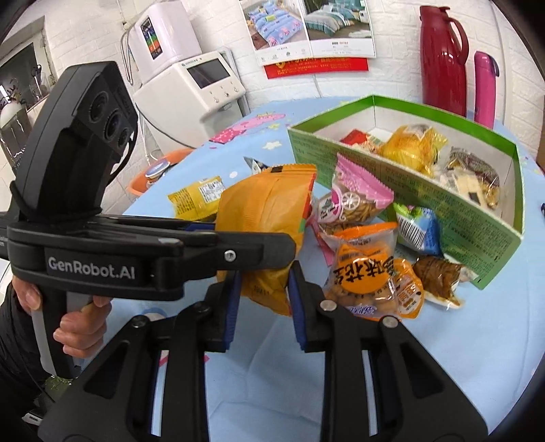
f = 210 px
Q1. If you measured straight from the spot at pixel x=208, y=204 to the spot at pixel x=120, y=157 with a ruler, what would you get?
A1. 13.9 cm.

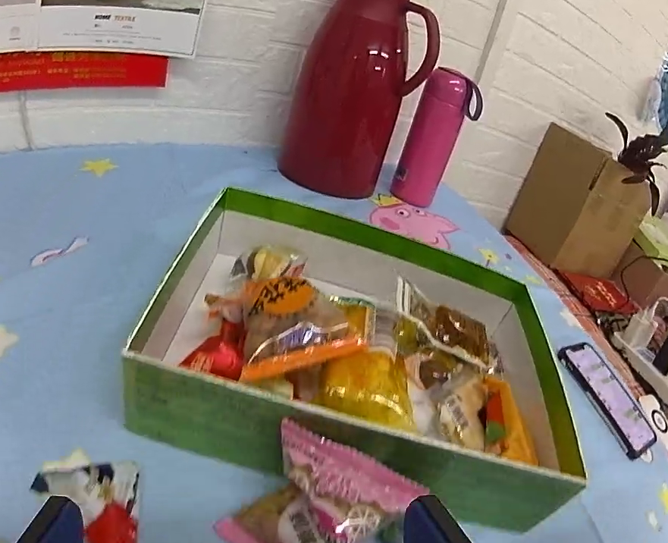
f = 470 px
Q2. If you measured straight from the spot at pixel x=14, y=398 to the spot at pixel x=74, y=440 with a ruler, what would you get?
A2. 5.5 cm.

